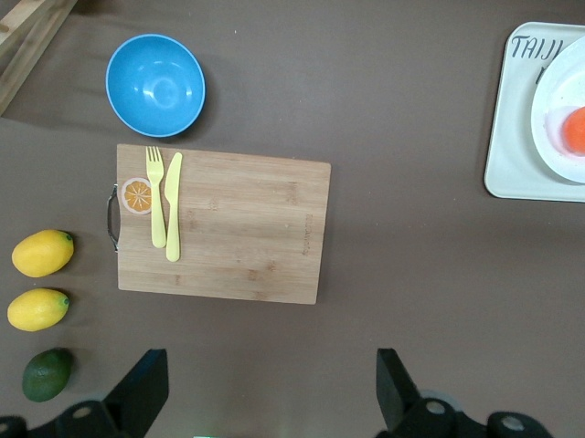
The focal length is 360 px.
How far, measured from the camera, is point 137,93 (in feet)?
1.689

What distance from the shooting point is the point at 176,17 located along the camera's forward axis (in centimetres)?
51.4

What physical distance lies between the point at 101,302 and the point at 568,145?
2.655 feet

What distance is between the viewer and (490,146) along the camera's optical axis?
56.8 cm

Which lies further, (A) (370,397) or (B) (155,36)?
(A) (370,397)

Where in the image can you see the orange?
(576, 133)

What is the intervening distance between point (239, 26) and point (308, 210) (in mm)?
293

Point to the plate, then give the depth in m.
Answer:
(552, 114), 0.561 m

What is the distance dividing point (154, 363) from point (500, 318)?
0.659m

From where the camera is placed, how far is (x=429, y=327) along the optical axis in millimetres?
629

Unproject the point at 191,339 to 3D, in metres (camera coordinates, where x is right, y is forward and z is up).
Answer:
(-0.182, 0.618, -0.205)

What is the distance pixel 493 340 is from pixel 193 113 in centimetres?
64.2

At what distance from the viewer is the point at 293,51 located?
0.530 metres

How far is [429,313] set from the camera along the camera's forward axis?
624 millimetres

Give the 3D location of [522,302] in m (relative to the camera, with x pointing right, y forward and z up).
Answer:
(0.404, 0.625, -0.142)

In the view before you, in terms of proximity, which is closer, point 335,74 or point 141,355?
point 335,74

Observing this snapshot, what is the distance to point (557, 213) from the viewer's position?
59.6 centimetres

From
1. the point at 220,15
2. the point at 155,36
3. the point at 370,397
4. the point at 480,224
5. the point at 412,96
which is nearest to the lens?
the point at 155,36

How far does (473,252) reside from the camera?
60.4cm
